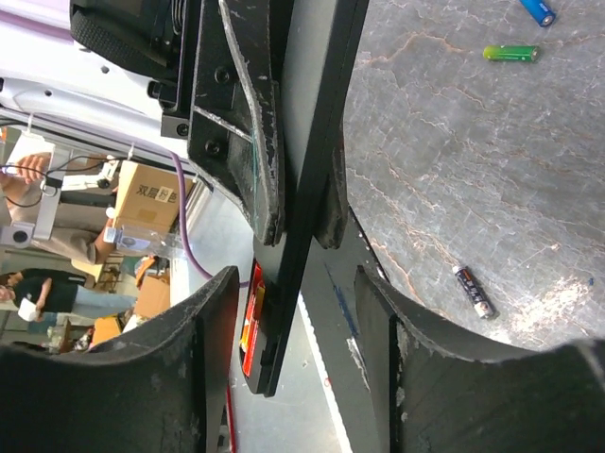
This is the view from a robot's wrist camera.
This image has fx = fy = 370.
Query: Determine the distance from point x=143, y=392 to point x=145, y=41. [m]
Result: approx 0.207 metres
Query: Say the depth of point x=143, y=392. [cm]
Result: Depth: 5.8 centimetres.
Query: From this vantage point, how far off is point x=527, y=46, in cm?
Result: Roughly 27.2 centimetres.
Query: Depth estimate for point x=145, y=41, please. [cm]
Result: 20.6 centimetres, roughly.
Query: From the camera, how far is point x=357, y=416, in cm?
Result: I'd estimate 33.5 centimetres.
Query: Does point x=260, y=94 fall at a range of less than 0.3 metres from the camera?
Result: Yes
